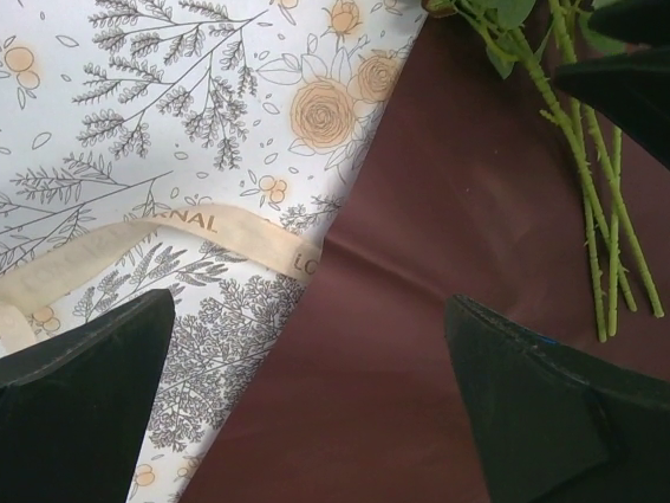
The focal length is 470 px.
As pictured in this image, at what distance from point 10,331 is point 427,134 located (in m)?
0.26

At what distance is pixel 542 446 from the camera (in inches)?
3.52

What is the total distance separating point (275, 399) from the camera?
28.5 cm

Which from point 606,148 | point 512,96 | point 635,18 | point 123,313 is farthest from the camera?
point 606,148

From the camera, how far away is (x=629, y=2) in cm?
22.3

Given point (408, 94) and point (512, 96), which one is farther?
point (512, 96)

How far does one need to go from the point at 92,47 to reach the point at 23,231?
100 mm

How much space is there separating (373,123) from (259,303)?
0.13 m

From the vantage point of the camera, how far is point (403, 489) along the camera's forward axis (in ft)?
1.12

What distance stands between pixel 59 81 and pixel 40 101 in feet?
0.04

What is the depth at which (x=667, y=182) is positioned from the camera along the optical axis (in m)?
0.36

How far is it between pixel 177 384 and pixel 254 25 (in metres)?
0.21

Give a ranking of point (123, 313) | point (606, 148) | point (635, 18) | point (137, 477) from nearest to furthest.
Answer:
point (123, 313)
point (635, 18)
point (137, 477)
point (606, 148)

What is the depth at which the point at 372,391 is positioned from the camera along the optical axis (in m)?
0.31

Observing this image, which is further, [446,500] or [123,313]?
[446,500]

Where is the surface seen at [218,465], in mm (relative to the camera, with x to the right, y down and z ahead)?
(-74, 135, 288)

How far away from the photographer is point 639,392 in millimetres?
75

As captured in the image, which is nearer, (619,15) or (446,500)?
(619,15)

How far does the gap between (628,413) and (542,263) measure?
29.5cm

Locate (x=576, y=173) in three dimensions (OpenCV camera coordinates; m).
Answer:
(0.170, -0.055, 0.333)

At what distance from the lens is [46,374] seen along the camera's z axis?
78 mm

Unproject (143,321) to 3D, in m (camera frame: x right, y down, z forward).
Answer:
(-0.052, 0.019, 0.123)

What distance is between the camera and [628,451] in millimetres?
66
